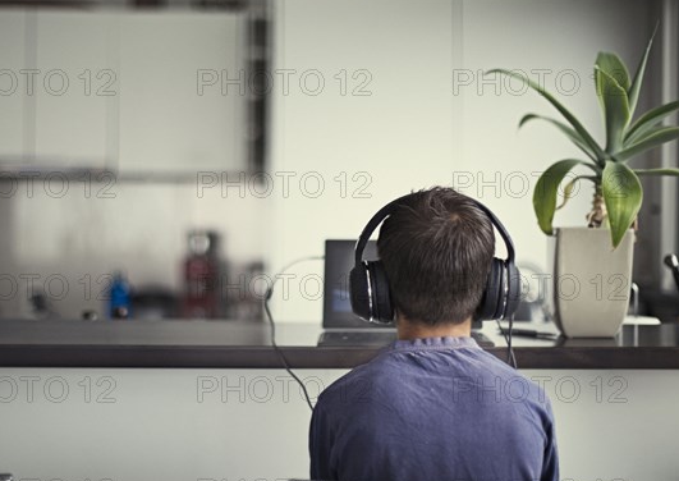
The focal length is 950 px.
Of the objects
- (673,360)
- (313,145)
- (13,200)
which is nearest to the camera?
(673,360)

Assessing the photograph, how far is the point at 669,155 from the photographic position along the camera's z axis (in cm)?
381

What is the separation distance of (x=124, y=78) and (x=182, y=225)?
760mm

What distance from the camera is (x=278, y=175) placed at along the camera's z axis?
383cm

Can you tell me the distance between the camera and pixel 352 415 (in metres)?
1.17

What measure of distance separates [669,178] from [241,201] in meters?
1.91

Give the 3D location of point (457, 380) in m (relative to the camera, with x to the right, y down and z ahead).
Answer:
(0.15, 0.17, 1.18)

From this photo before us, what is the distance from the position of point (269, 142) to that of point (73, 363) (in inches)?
91.9

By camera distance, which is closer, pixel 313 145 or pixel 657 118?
pixel 657 118

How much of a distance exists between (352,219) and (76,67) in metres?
1.42

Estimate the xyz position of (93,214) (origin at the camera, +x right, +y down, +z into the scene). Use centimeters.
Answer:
(-117, -12, 451)

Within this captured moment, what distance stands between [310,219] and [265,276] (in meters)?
0.55

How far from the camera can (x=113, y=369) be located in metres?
1.79

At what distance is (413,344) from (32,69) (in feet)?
11.1

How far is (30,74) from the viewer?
4.15 meters

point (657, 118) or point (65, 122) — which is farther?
point (65, 122)

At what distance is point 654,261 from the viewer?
12.8 feet

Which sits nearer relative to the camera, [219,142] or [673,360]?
[673,360]

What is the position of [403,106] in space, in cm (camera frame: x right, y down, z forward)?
(26, -54, 383)

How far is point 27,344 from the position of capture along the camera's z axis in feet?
5.64

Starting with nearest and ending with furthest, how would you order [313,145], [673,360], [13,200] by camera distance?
[673,360], [313,145], [13,200]

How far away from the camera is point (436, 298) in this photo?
123 cm

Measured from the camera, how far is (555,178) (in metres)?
1.89
